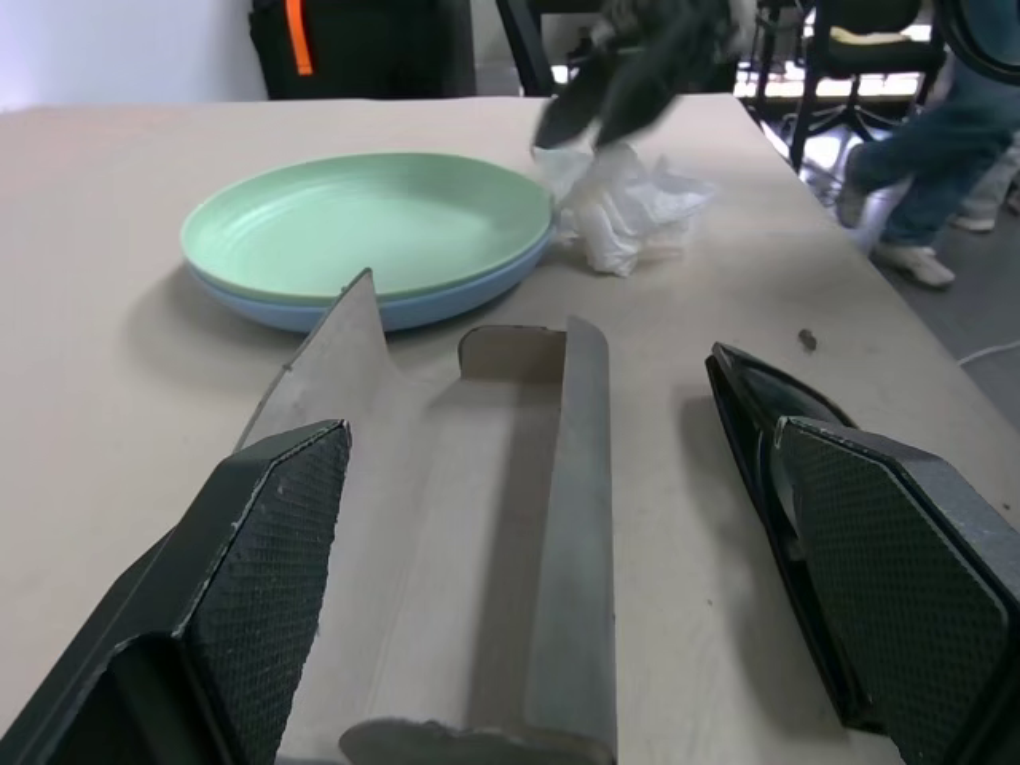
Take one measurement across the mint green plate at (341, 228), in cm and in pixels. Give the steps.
Physical size ≈ 17.6 cm
Endpoints: (182, 239), (551, 215)
Size in the image = √((551 − 182)² + (239 − 215)²) = 370 px
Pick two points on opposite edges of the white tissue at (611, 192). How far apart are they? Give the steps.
Physical size ≈ 5.2 cm
Endpoints: (583, 242), (635, 153)
Size in the image = √((635 − 583)² + (242 − 153)²) = 103 px
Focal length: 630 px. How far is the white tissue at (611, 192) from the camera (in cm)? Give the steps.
Distance = focal length × physical size / size in the image = 630 × 5.2 / 103 = 31.8 cm
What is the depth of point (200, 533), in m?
0.07
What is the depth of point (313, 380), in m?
0.17
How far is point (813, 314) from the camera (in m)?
0.27
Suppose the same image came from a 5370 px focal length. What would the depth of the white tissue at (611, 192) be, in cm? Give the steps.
Distance = focal length × physical size / size in the image = 5370 × 5.2 / 103 = 271.1 cm
